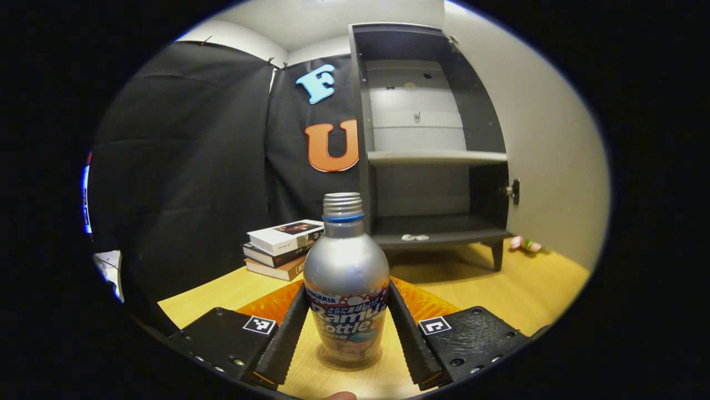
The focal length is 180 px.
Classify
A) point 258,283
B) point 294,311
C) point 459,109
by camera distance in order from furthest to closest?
point 459,109 > point 258,283 > point 294,311

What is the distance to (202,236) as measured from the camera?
1.812 ft

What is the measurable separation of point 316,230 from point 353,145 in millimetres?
484

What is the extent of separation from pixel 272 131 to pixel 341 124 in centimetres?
39.1

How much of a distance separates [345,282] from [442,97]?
2.464ft

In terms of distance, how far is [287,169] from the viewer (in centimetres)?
84.1

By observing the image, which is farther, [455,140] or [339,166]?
[339,166]

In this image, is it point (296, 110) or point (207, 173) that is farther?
point (296, 110)

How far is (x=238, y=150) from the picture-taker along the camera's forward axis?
700 millimetres

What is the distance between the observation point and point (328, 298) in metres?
0.094

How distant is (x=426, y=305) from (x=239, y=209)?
85.7cm

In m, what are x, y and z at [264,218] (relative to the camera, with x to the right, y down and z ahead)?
(-0.452, 0.091, 0.833)

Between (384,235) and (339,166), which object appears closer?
(384,235)

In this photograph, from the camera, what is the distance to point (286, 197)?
2.852 ft

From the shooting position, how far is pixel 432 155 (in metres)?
0.303

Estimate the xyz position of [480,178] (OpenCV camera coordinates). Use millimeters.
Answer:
(386, -81, 430)

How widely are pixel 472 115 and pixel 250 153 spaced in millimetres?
964

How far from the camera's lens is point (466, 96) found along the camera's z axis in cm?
40.2

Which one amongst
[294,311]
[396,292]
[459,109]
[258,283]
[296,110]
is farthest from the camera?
[296,110]

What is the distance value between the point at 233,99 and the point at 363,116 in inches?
32.18

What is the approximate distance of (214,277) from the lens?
57.0 cm

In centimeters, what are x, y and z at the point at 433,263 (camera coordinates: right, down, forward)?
(23.1, 19.8, 44.2)

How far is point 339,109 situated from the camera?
0.793 metres
